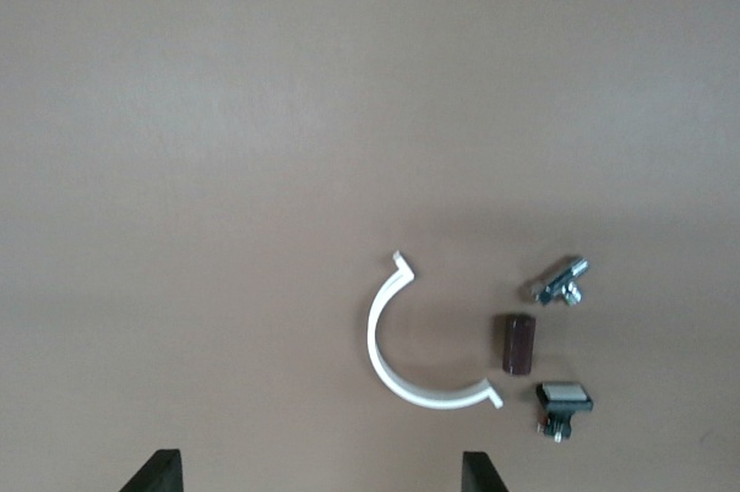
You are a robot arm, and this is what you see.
distance from fingertips to the white curved clip? Answer: 0.376 metres.
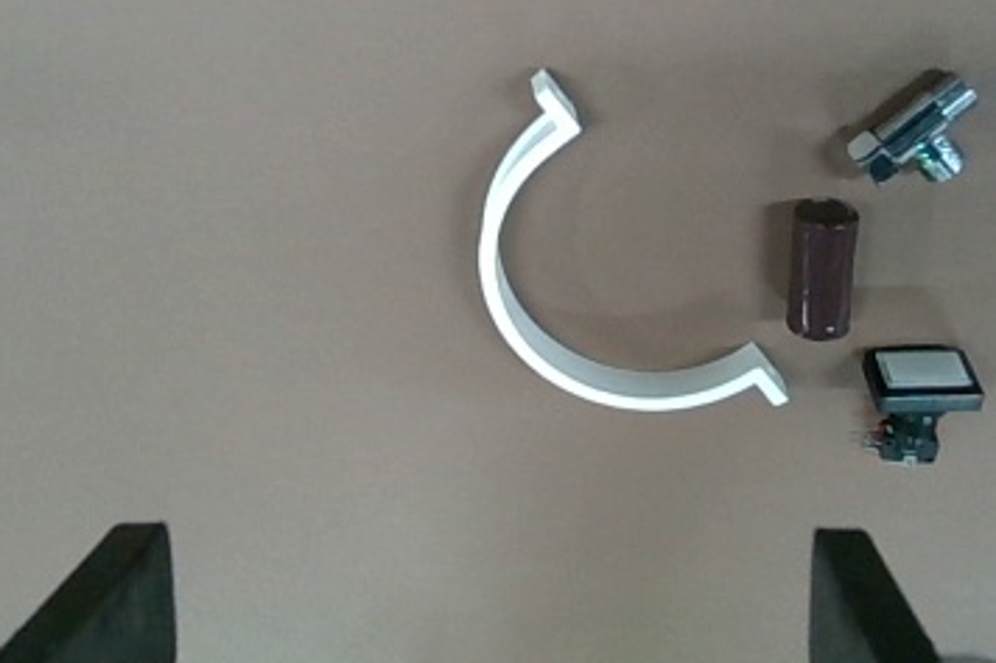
distance from fingertips to the white curved clip at (740, 370)? Answer: 0.380 metres.
